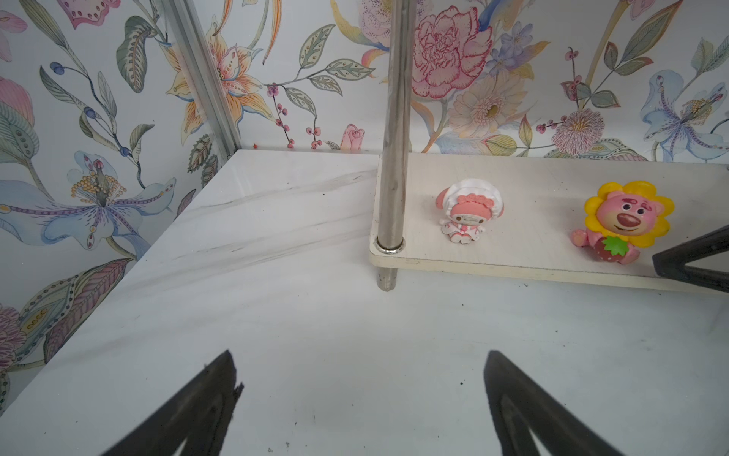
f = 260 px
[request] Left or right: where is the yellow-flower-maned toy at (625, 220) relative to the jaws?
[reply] right
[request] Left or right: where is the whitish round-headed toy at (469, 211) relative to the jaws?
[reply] right
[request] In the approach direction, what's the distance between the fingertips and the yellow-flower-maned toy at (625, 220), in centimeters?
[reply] about 13.2 cm
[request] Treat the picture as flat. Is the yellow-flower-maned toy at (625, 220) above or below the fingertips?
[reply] above
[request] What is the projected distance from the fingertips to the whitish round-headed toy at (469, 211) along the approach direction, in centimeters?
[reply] about 14.4 cm
